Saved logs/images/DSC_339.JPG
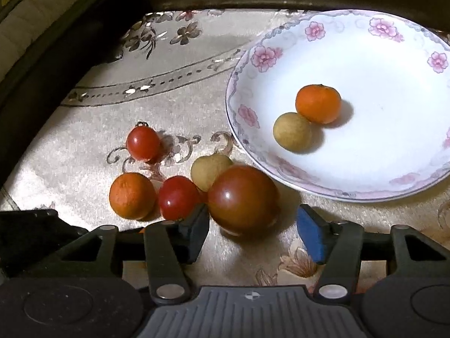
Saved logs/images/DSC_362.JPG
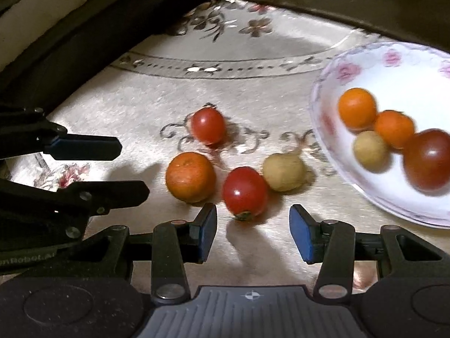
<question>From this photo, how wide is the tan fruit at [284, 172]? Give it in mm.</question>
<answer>28</answer>
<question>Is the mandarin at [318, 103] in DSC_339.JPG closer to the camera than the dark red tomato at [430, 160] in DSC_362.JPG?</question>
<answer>no</answer>
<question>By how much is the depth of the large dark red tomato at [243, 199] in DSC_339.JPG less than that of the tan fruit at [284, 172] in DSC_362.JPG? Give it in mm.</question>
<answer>34</answer>
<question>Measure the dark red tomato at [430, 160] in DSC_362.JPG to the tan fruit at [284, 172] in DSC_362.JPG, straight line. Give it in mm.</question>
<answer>93</answer>
